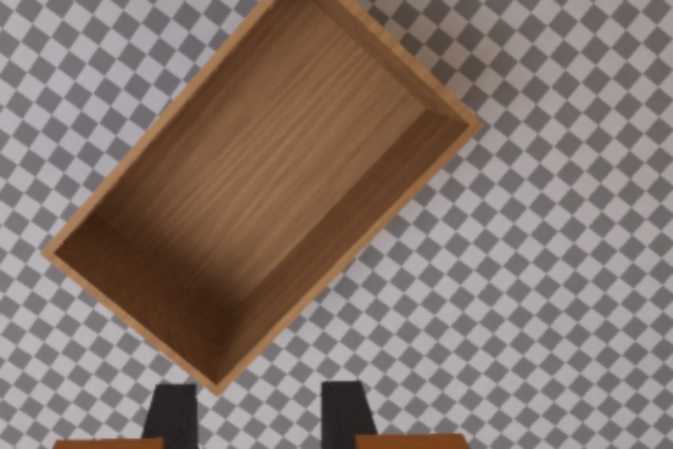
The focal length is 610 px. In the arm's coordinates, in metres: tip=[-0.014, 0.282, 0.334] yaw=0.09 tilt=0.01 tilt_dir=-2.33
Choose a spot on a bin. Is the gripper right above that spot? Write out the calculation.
Bin: pixel (263, 179)
Spot straight below the gripper: (258, 154)
Error right in the picture ≈ 0.003 m
Error up in the picture ≈ -0.016 m
Picture right, in the arm's axes = (cos(yaw), sin(yaw)) = (cos(0.09), sin(0.09)) = (0.996, 0.090)
Picture up, in the arm's axes = (-sin(yaw), cos(yaw)) = (-0.090, 0.996)
Move = error right × picture right + error up × picture up = 0.003 × (0.996, 0.090) + (-0.016) × (-0.090, 0.996) = (0.004, -0.016) m
Goal = tip + move = (-0.014, 0.282) + (0.004, -0.016) = (-0.010, 0.266) m
Length of the move = √(0.004² + (-0.016)²) = 0.016 m
Lined up (within 0.02 m)? 0.016 < 0.02, so yes
